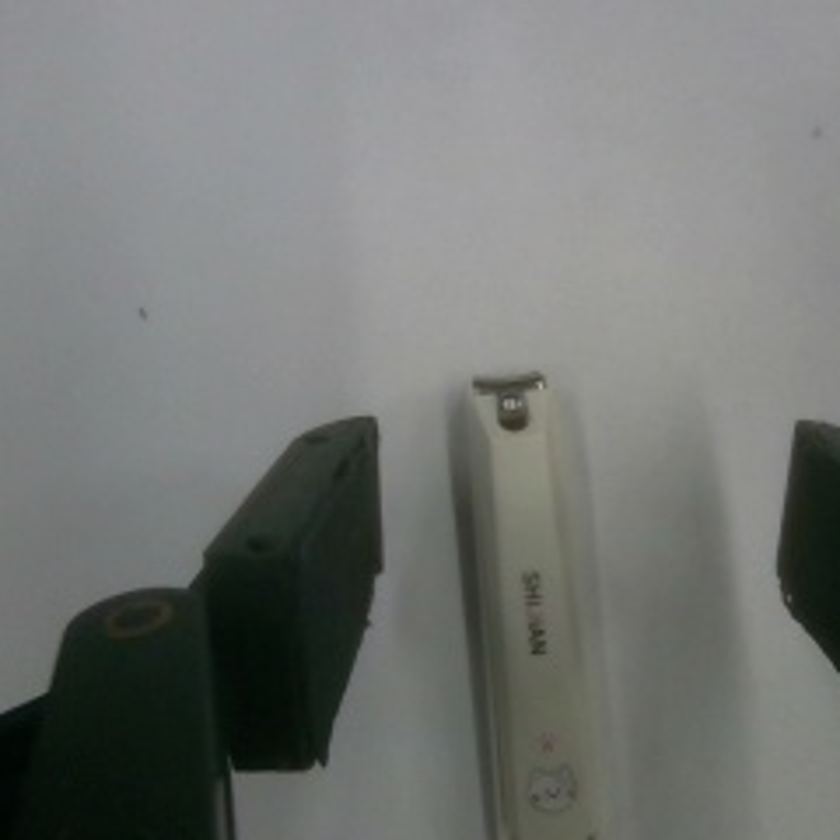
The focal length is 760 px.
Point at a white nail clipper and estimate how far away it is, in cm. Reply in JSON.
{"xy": [537, 712], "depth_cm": 10.3}
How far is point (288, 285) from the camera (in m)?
0.12
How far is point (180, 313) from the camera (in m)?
0.12
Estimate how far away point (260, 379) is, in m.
0.12
